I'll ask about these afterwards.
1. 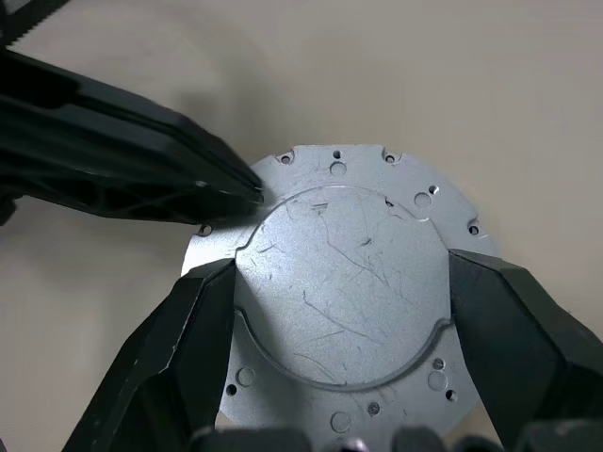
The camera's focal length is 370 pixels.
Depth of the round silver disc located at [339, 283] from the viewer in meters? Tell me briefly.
Depth: 0.095 m.
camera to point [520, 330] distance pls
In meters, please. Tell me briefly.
Maybe 0.067 m.
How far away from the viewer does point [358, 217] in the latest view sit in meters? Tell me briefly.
Looks like 0.099 m.
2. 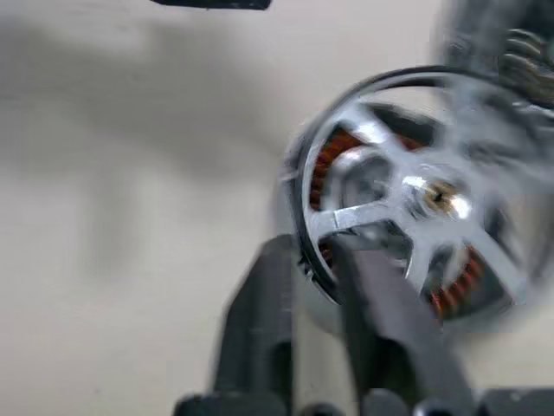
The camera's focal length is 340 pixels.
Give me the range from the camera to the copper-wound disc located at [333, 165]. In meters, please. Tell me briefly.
Its depth is about 0.111 m.
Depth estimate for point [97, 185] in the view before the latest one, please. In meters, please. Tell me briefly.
About 0.087 m.
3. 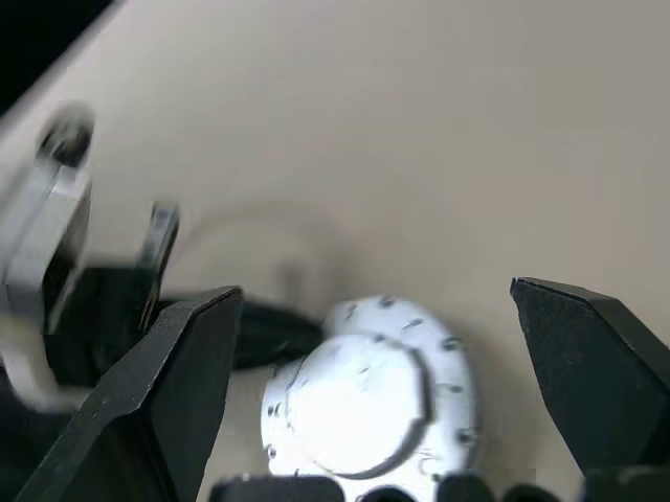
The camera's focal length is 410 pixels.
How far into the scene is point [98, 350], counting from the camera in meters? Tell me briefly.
I'd say 0.156 m.
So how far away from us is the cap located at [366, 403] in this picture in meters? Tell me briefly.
Its depth is about 0.165 m.
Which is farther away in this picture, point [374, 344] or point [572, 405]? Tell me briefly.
Point [374, 344] is further.
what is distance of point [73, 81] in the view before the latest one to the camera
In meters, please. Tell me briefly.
It's 0.141 m away.
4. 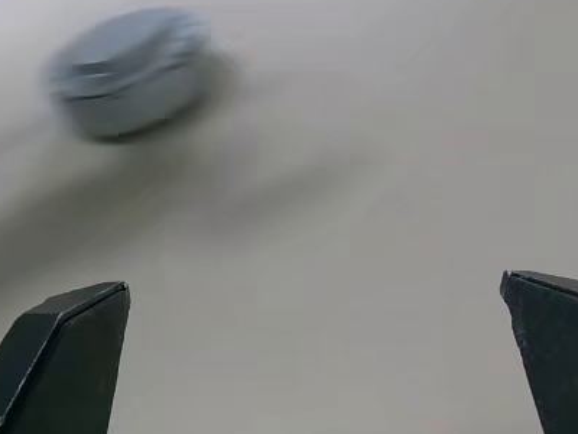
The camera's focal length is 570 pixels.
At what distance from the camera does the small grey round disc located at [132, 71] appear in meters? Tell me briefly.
It's roughly 0.296 m from the lens.
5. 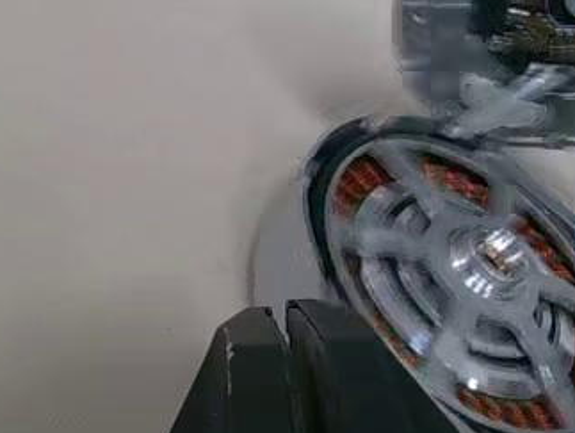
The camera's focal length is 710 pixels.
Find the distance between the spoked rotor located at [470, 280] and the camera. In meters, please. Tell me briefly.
Maybe 0.151 m.
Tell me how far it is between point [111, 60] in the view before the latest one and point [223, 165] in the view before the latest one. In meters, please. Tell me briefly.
It comes to 0.092 m.
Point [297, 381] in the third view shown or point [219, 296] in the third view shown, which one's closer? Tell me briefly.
Point [219, 296] in the third view shown is closest.
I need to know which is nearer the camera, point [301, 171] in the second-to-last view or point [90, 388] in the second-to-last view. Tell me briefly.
Point [90, 388] in the second-to-last view is closer.
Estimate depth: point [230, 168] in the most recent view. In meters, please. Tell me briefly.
The depth is 0.172 m.
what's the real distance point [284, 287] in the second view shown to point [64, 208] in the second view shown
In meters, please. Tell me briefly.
Looks like 0.092 m.
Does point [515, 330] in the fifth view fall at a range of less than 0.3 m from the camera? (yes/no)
yes
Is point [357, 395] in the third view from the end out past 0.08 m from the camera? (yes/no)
yes
